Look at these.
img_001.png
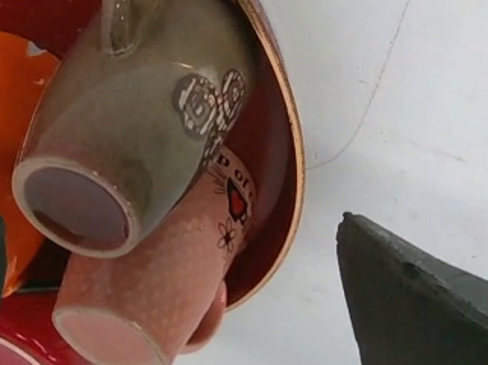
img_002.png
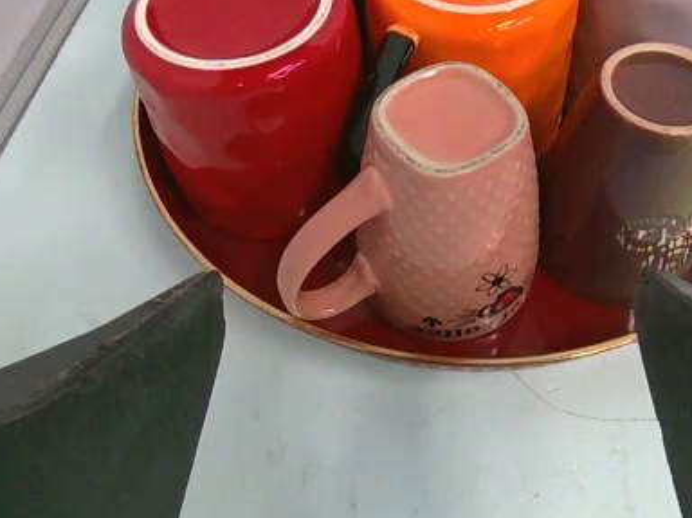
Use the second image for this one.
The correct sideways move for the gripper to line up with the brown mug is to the right.
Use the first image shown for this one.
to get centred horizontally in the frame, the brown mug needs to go right.
